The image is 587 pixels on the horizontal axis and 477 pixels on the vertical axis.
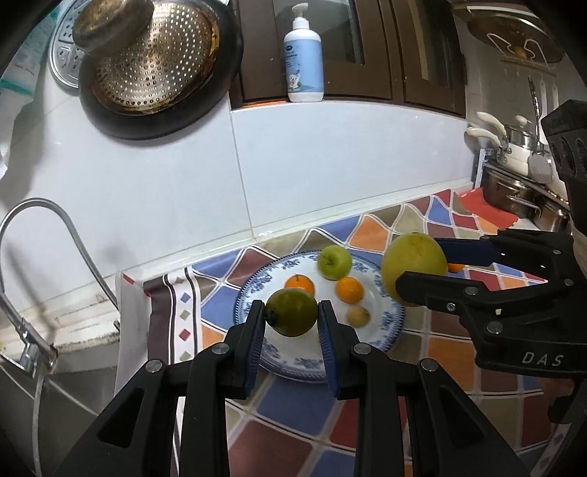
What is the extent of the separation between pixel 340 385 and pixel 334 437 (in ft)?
0.495

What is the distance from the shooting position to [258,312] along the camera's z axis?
0.105 meters

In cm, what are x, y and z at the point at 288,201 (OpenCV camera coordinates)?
(-0.3, -7.8, 36.1)

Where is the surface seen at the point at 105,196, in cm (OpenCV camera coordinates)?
(-26.6, -7.6, 23.6)

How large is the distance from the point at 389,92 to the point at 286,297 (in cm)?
51.6

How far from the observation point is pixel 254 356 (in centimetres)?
8.2

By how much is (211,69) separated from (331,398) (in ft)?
1.238

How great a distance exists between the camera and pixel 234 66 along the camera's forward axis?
0.215 m

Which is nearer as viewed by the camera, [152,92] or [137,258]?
[152,92]

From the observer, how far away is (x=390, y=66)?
1.146 ft

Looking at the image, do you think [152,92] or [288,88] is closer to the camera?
[152,92]

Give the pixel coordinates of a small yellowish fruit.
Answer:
(358, 316)

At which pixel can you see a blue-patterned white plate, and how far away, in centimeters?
[389,316], 24.7 centimeters

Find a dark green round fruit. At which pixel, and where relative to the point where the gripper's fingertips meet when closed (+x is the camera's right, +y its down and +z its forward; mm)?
(292,312), offset (1, -2, -17)

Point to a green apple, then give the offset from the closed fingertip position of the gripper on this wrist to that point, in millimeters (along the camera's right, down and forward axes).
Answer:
(335, 262), offset (60, -16, 171)

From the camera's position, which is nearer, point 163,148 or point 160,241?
point 163,148

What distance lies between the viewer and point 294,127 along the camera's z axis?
0.988ft

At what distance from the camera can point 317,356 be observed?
220 millimetres

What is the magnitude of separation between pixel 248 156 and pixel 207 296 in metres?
0.217

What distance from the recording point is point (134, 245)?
0.955 feet

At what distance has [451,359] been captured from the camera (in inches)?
7.36
